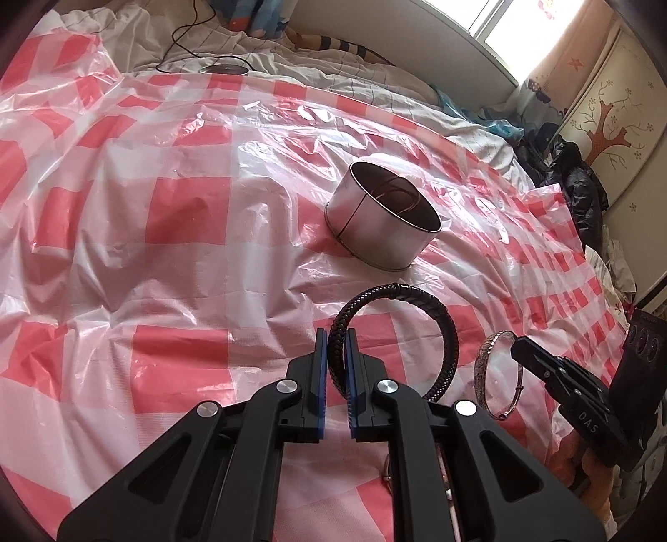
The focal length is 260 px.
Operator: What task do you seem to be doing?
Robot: Picking up bangle-like rings
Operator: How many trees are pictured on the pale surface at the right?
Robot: There is one tree pictured there.
Operator: checking depth order, the spot at pixel 111,234 or the spot at pixel 517,300 nearer the camera?
Robot: The spot at pixel 111,234
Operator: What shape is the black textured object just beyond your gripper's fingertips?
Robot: It is a round ring.
